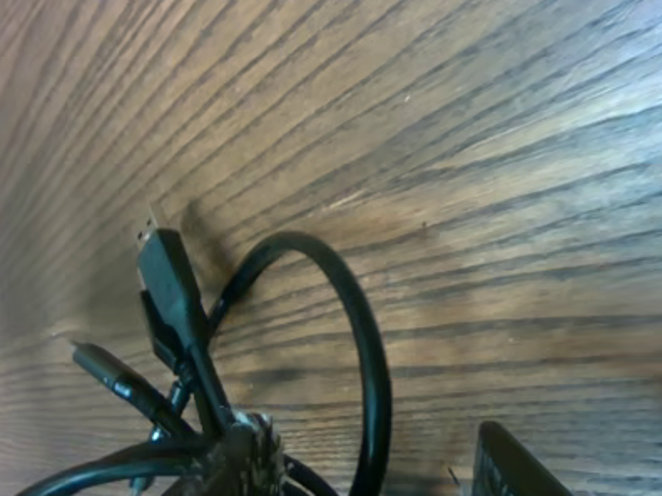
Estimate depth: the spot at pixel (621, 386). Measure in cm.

approximately 10.0 cm

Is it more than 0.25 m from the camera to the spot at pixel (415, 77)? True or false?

false

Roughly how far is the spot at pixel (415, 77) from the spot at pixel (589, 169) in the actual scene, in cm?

approximately 4.3 cm

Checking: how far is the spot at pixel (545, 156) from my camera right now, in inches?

approximately 4.0 in

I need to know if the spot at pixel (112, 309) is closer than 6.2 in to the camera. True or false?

false

